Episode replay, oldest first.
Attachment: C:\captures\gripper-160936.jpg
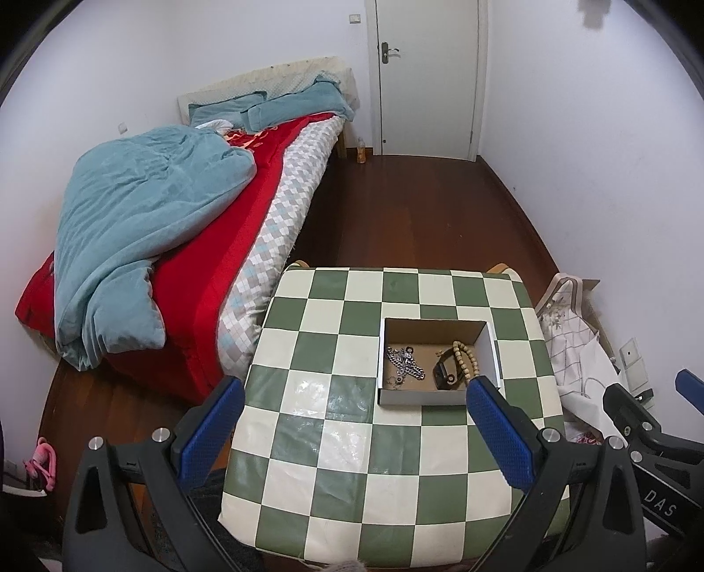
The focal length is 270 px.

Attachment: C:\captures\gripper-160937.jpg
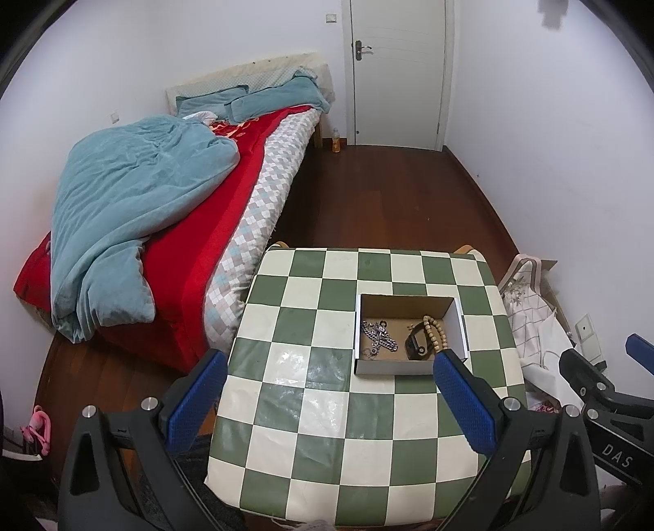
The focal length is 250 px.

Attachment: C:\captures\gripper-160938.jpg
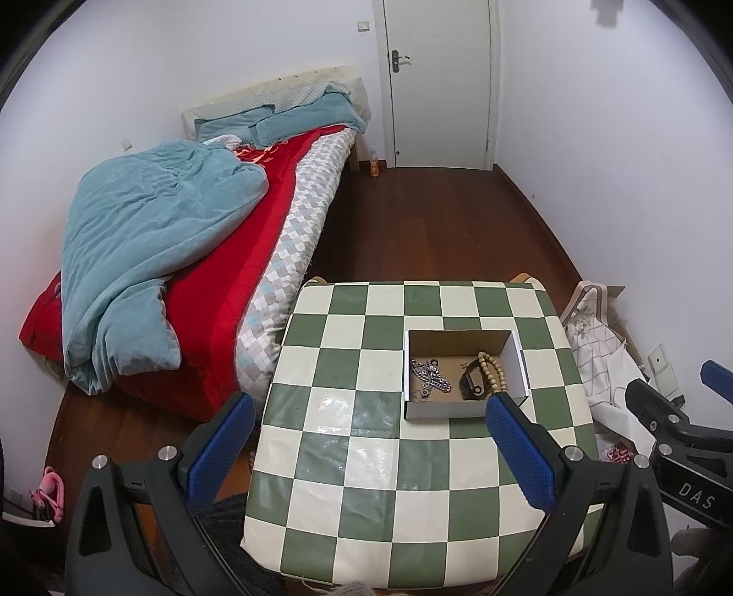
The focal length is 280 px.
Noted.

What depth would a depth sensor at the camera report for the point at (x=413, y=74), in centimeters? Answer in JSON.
{"answer_cm": 153.0}
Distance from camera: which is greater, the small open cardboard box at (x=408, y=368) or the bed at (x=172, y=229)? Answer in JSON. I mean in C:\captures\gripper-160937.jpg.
{"answer": "bed"}
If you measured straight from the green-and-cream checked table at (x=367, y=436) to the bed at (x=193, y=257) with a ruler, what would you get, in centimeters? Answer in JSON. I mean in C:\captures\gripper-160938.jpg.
{"answer_cm": 59.1}
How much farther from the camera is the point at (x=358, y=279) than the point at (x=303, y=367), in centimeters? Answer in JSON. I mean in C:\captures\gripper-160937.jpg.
{"answer_cm": 12.2}
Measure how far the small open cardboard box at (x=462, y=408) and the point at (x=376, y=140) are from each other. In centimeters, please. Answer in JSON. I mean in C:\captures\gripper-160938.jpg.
{"answer_cm": 223.6}
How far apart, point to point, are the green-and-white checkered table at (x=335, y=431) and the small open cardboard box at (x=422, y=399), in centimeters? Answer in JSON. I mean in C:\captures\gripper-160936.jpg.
{"answer_cm": 14.1}
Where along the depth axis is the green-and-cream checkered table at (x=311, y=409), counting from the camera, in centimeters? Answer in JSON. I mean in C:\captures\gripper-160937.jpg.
{"answer_cm": 36.8}
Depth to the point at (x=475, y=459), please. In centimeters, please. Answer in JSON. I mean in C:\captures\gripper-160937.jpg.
{"answer_cm": 27.8}
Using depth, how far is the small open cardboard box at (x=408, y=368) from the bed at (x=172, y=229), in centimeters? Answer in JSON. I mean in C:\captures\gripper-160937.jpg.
{"answer_cm": 67.8}
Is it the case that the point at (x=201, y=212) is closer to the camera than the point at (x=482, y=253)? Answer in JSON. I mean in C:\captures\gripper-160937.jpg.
{"answer": true}
